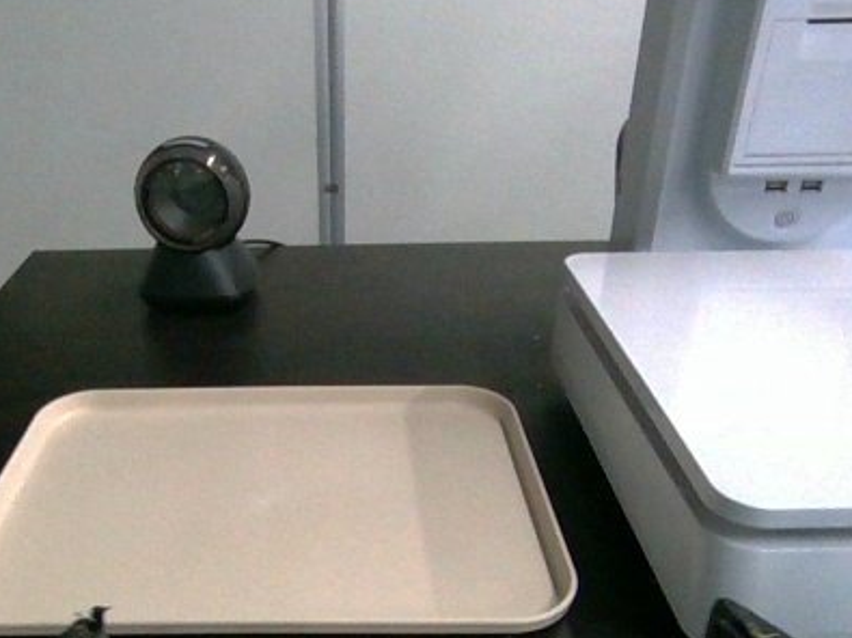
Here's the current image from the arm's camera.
With respect to the gripper, is the beige tray @ (259, 511) located on the left or on the right?
Answer:
left
i need the depth for the beige tray @ (259, 511)
Round it.
Answer:
48 cm
